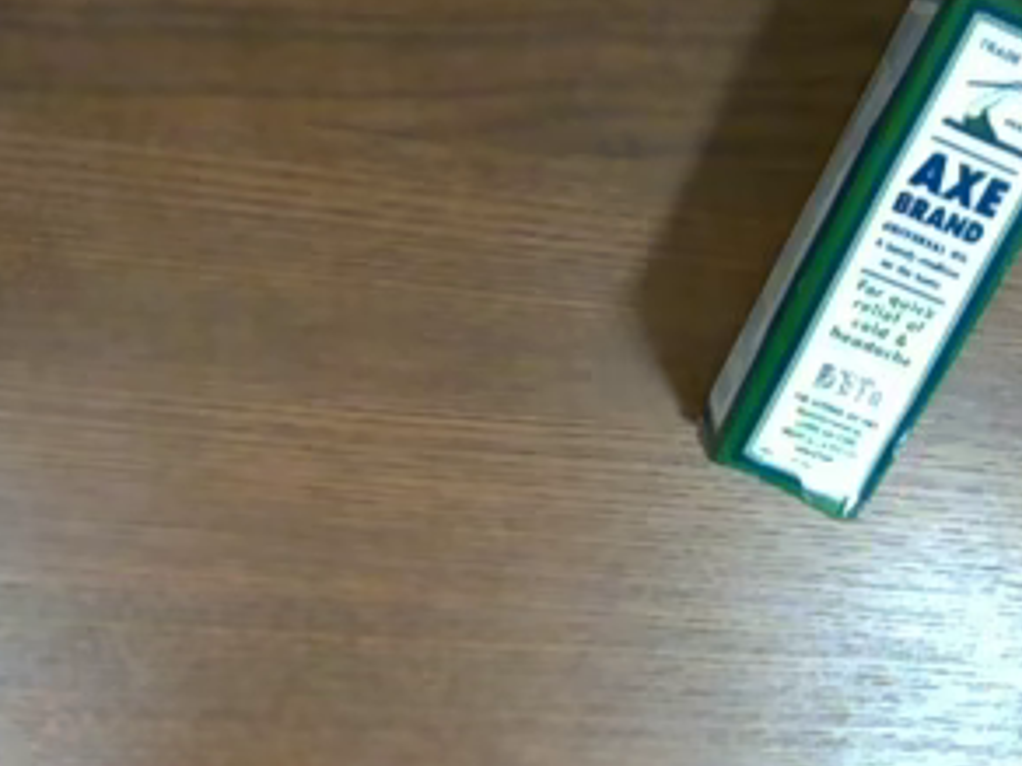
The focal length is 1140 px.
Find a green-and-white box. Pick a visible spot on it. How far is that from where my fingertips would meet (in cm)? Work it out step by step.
Where the fingertips would meet: at (527, 712), depth: about 9.5 cm
Green-and-white box: at (999, 68), depth: about 18.0 cm
Forward = object depth - fingertip depth = 18.0 - 9.5 = 8.5 cm
Right of the fingertips: about 7.4 cm
Down from the fingertips: about -7.2 cm
Straight-line distance = sqrt(forward^2 + right^2 + down^2) = sqrt(8.5^2 + 7.4^2 + (-7.2)^2) = 13.4 cm
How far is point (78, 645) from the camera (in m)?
0.240
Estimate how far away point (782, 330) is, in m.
0.196
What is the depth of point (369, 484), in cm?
23.0
